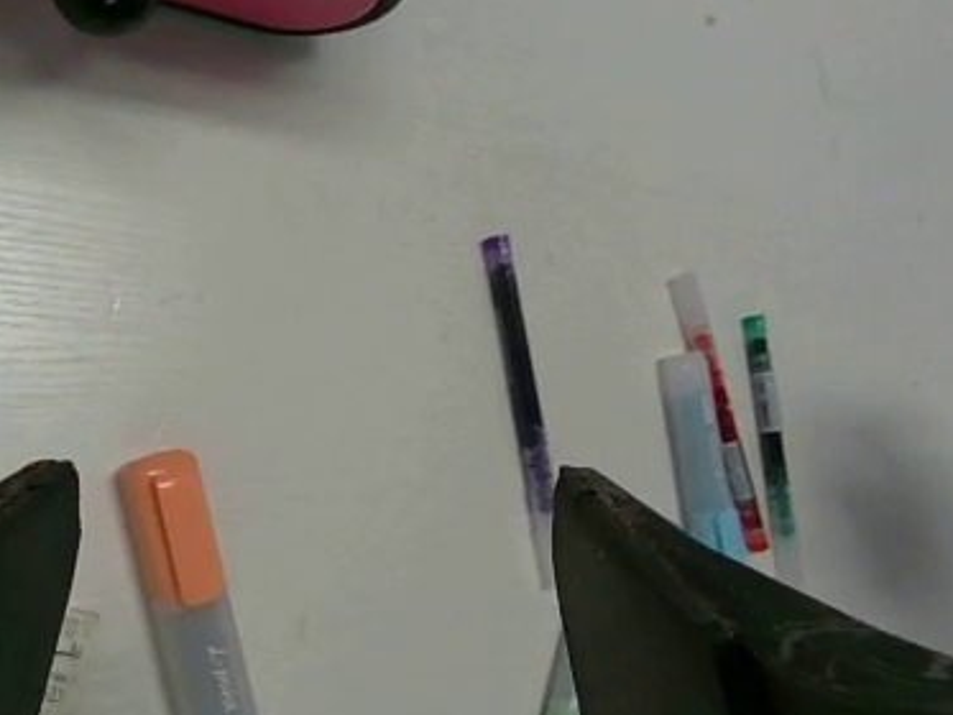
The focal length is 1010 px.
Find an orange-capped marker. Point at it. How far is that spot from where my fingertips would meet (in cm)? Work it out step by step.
Where the fingertips would meet: at (310, 487), depth ≈ 14.9 cm
Orange-capped marker: at (164, 494), depth ≈ 29.4 cm
Ahead = object depth − fingertip depth = 29.4 − 14.9 = 14.5 cm
Right of the fingertips ≈ -4.8 cm
Down from the fingertips ≈ 1.8 cm
Total distance = √(ahead² + right² + down²) = √(14.5² + (-4.8)² + 1.8²) = 15.4 cm
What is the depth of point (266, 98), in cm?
34.4
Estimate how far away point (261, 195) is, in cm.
34.0
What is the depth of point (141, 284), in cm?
31.1
